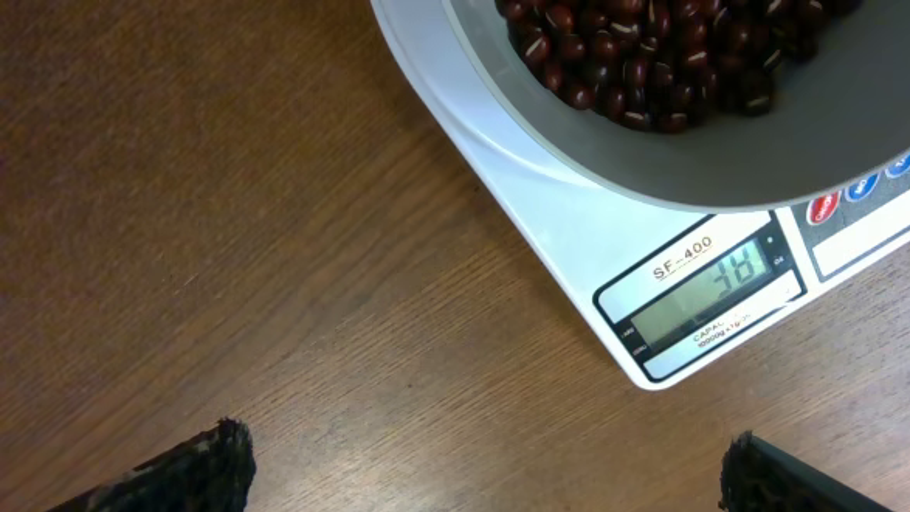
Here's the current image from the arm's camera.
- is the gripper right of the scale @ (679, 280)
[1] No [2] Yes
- 1
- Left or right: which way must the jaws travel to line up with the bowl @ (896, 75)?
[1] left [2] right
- 2
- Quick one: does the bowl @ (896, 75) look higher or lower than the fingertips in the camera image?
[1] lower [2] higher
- 2
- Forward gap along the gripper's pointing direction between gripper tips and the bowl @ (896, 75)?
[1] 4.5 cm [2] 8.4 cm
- 1
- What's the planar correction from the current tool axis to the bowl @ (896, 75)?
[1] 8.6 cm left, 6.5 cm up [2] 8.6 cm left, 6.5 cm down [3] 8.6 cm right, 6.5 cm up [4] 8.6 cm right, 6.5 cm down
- 3
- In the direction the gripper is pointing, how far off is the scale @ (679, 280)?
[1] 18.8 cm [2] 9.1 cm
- 2
